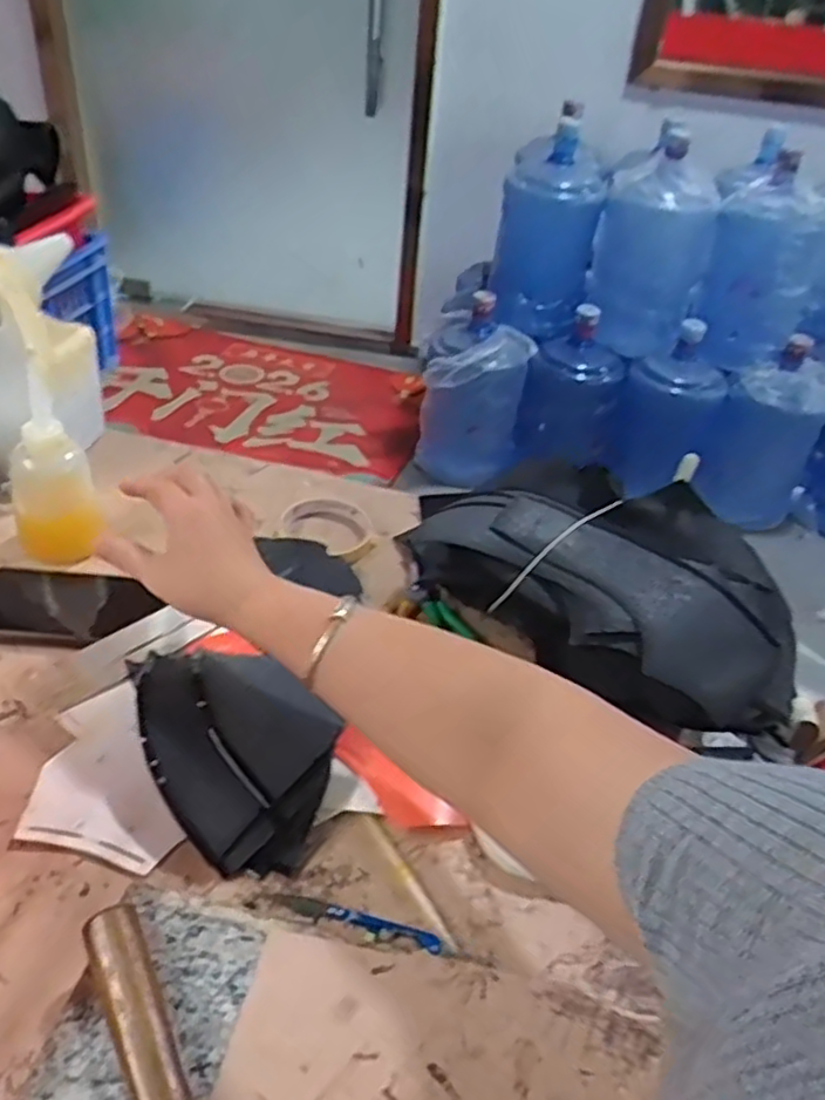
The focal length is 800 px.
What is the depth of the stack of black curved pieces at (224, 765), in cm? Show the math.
Edges: (227, 654), (227, 878)
Real size ≈ 14.9 cm
Size in pixels = 878 - 654 = 224 px
Distance from the camera = focal length * real size / size in pixels = 800 * 14.9 / 224 = 53.2 cm
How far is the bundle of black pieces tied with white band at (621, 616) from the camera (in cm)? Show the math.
Edges: (424, 515), (789, 718)
Real size ≈ 34.2 cm
Size in pixels = sqrt((789 - 424)^2 + (718 - 515)^2) = 418 px
Distance from the camera = focal length * real size / size in pixels = 800 * 34.2 / 418 = 65.5 cm
